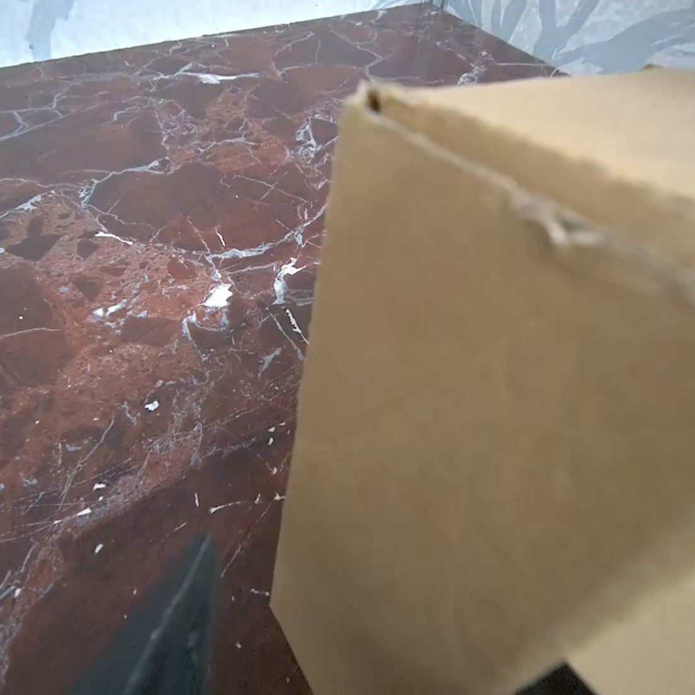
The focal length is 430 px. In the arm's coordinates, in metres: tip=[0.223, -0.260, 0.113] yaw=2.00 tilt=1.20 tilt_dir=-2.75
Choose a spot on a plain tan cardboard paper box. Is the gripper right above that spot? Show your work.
Plain tan cardboard paper box: at (461, 538)
Spot straight below the gripper: (298, 635)
Offset right in the image ≈ 0.016 m
Offset up in the image ≈ -0.005 m (measured parallel to the ground, though from here the point appears above the landing spot)
Image right, in the arm's axes = (cos(yaw), sin(yaw)) = (cos(2.00), sin(2.00)) = (-0.416, 0.909)
Image up, in the arm's axes = (-sin(yaw), cos(yaw)) = (-0.909, -0.416)
Move = offset right * image right + offset up * image up = 0.016 * (-0.416, 0.909) + (-0.005) * (-0.909, -0.416) = (-0.002, 0.017) m
New position = tip + move = (0.223, -0.260) + (-0.002, 0.017) = (0.221, -0.243) m
Distance to move = sqrt((-0.002)^2 + 0.017^2) = 0.017 m
Lined up (within 0.02 m)? 0.017 < 0.02, so yes
